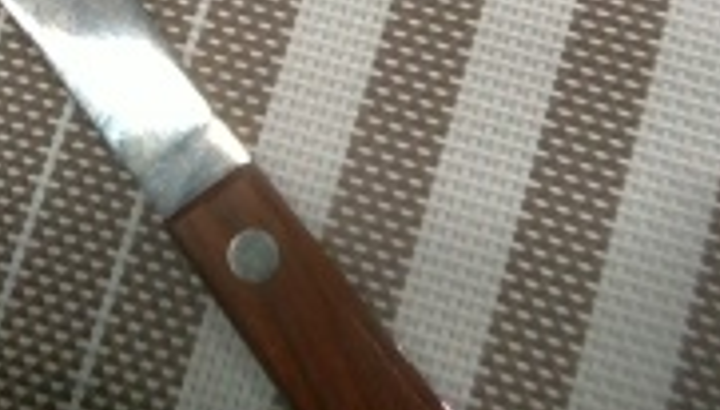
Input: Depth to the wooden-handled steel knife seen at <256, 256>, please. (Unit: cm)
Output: 9.8 cm
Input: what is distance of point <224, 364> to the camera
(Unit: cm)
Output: 10.7 cm
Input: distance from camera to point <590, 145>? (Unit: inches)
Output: 4.3 in
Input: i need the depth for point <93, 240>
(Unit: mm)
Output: 108 mm
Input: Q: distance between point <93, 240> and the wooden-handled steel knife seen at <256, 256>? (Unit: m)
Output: 0.024 m
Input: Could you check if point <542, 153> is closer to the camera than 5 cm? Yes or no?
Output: No
